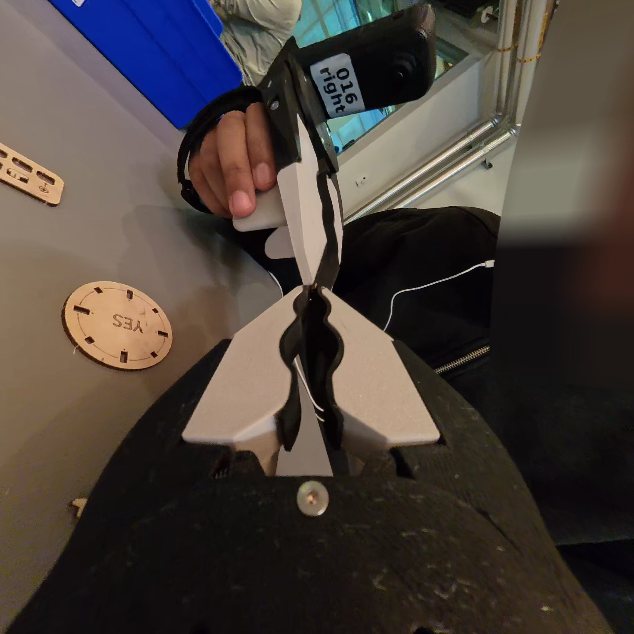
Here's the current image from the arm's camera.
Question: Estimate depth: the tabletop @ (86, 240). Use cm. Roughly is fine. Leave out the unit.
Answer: 15

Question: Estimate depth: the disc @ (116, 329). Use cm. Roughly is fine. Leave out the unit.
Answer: 14

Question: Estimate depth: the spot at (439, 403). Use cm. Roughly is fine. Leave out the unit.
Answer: 7

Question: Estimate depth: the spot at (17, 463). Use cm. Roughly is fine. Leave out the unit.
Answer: 9

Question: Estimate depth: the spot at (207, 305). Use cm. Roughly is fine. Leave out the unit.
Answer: 21

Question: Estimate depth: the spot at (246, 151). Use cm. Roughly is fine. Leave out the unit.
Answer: 17

